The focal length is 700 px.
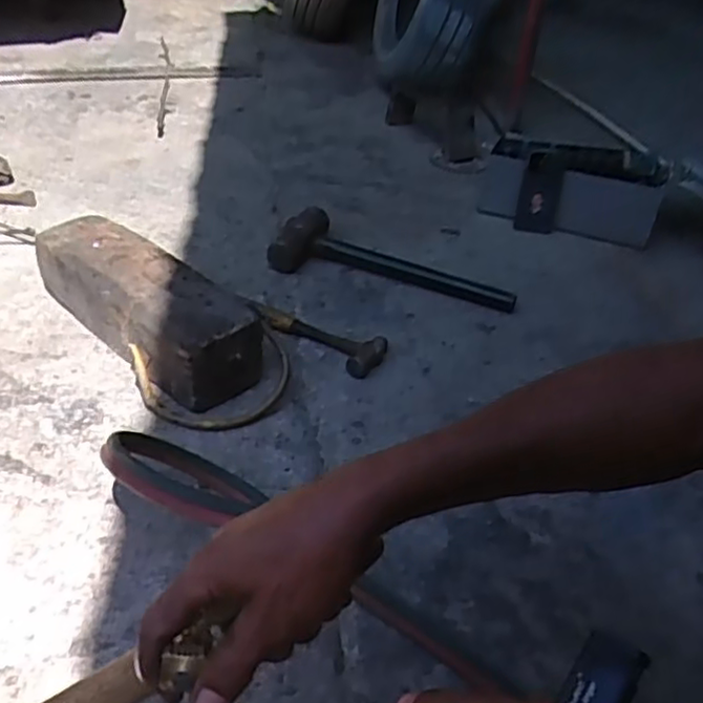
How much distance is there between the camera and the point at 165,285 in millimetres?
963

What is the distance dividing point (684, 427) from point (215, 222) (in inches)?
42.86

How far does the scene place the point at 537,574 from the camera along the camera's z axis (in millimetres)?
753

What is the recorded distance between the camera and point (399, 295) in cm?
119.8

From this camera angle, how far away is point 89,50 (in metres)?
2.151

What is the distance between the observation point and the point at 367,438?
89.5 centimetres

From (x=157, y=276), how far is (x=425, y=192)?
76.4 centimetres

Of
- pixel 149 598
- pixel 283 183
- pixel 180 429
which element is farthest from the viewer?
pixel 283 183

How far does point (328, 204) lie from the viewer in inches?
57.90

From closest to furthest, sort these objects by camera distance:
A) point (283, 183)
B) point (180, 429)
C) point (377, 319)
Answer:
point (180, 429) < point (377, 319) < point (283, 183)

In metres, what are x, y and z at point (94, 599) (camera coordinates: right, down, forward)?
(-0.260, 0.252, 0.706)

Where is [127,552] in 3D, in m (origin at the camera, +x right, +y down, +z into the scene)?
(-0.243, 0.218, 0.755)

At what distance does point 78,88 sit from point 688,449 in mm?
1969

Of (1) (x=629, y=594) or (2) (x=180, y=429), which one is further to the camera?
(2) (x=180, y=429)

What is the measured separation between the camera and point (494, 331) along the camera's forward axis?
1.139 metres

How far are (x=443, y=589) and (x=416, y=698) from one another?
46.8cm

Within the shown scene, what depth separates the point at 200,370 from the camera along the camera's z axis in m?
0.879

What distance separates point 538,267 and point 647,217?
0.272 m

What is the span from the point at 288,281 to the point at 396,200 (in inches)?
16.19

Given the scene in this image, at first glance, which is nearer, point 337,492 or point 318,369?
point 337,492

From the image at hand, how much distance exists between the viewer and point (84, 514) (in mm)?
793

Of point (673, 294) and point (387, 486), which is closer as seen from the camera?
point (387, 486)

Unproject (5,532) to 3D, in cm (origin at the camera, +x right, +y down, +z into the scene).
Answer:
(-38.2, 20.0, 76.9)
